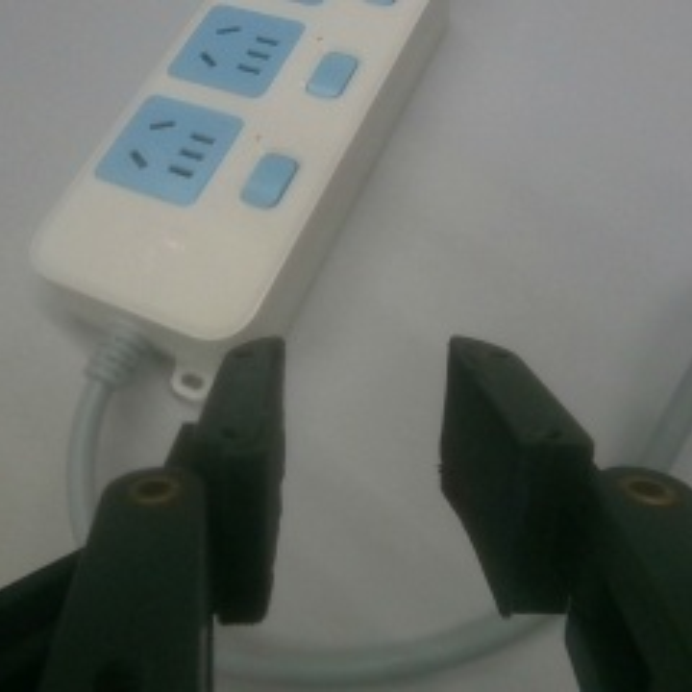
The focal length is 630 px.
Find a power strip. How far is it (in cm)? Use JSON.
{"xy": [191, 226], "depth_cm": 16.9}
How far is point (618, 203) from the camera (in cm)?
19.3
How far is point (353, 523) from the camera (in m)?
0.16
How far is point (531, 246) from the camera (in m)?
0.19
